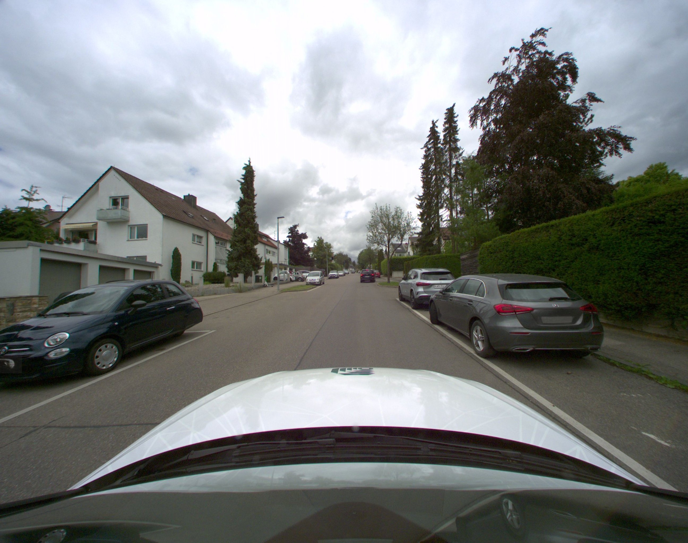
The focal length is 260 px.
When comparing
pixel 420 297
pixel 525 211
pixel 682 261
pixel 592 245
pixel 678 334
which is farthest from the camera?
pixel 525 211

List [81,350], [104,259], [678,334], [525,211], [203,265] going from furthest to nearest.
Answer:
[203,265] → [525,211] → [104,259] → [678,334] → [81,350]

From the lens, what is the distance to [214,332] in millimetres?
6972

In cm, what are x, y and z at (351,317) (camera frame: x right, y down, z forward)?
(8, 153, 839)

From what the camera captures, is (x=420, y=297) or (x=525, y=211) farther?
(x=525, y=211)

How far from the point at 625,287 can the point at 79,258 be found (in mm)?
20078

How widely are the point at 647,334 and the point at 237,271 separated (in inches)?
1007

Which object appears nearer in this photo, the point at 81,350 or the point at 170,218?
the point at 81,350

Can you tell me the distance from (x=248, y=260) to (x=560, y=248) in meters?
24.1

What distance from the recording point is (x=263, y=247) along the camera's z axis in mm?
48728

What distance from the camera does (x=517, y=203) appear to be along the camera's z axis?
18001 millimetres

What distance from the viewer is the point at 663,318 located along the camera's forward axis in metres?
4.86

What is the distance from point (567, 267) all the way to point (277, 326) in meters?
7.99

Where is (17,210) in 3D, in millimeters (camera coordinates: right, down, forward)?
(-33172, -5913, 25766)

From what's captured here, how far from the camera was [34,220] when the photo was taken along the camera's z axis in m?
27.9

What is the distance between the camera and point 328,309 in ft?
33.5

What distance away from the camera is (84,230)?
77.7 ft

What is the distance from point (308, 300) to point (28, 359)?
10.2 m

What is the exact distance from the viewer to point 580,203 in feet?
53.0

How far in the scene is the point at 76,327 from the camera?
4.05m

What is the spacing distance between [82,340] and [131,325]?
0.79 meters

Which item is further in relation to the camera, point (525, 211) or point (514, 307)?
point (525, 211)

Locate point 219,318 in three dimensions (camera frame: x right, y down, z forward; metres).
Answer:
(-4.81, 1.76, 9.58)
